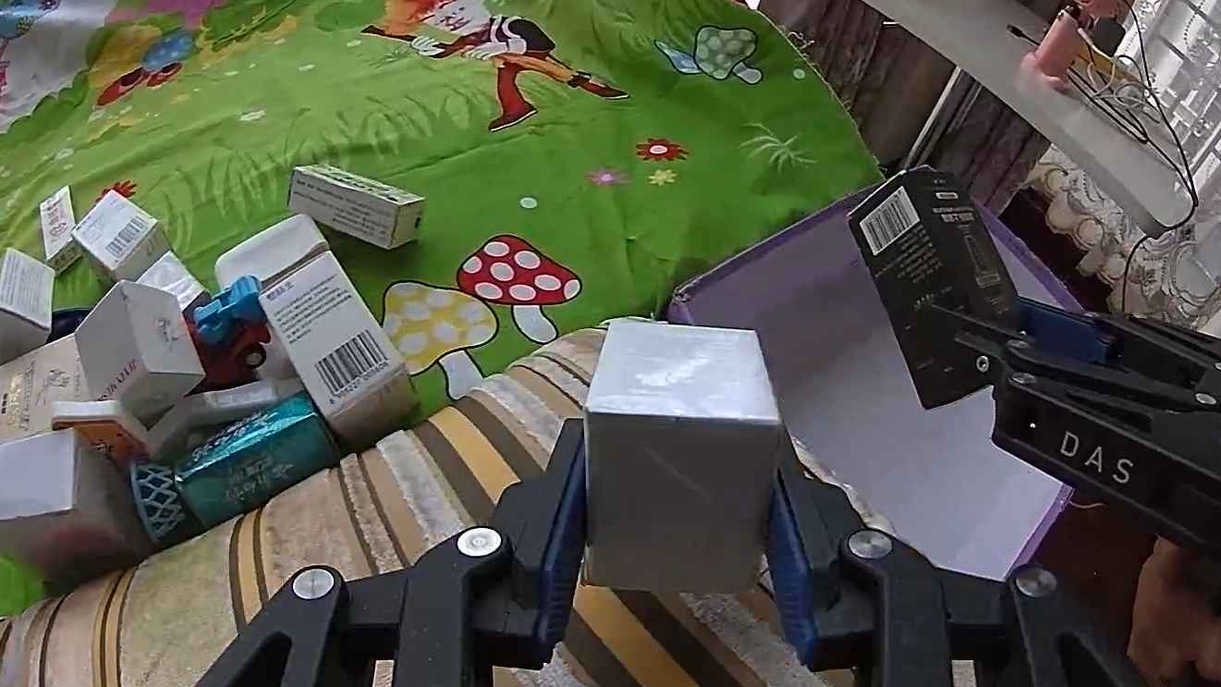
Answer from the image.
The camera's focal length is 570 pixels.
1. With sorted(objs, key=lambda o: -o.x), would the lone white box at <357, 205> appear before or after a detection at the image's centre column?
After.
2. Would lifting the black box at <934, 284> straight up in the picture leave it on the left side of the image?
No.
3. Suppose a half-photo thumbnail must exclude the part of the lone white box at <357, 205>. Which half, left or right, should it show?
Right.
